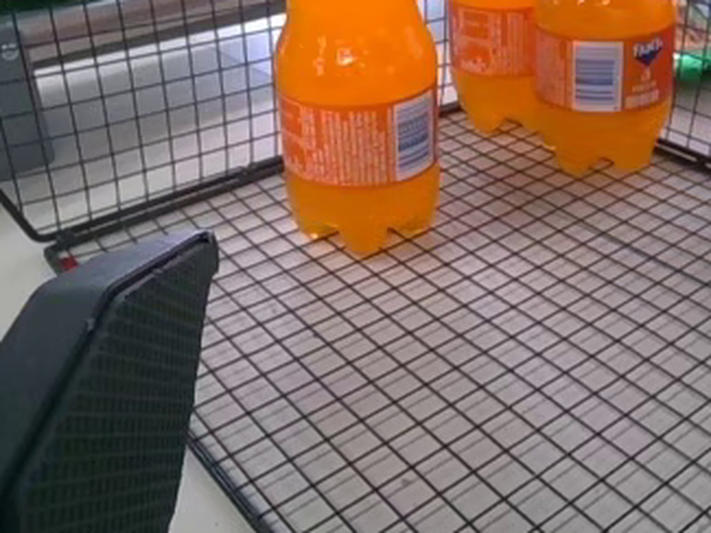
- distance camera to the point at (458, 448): 10.1 in
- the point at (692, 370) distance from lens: 10.8 in
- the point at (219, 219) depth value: 15.2 in
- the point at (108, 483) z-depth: 2.9 in
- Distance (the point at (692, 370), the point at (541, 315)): 2.2 in
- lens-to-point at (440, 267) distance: 13.3 in
